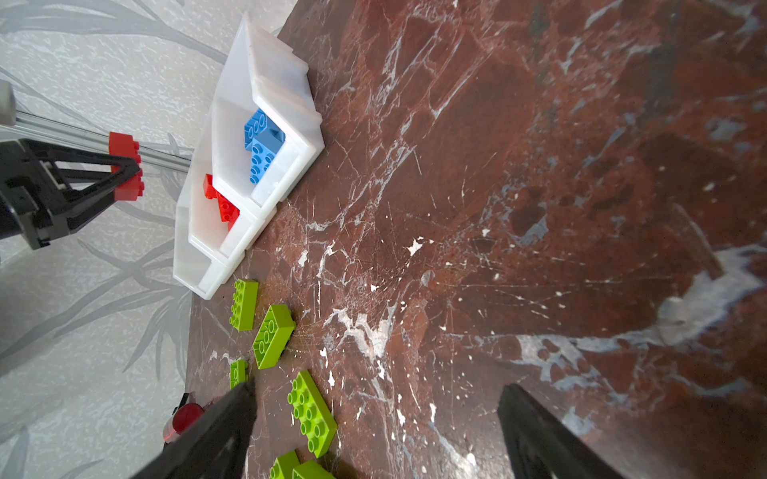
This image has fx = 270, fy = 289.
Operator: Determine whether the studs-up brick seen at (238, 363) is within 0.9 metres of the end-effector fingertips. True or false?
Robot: True.
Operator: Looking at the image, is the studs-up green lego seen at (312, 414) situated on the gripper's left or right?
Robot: left
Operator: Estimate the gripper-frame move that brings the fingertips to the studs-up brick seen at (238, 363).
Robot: The gripper should go 0.184 metres left, 0.223 metres down and 0.204 metres forward.
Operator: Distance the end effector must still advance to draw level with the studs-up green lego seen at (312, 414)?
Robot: 0.087 metres from the fingertips.
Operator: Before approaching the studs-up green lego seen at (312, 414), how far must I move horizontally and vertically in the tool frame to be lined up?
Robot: It's 0.051 metres left and 0.148 metres down.
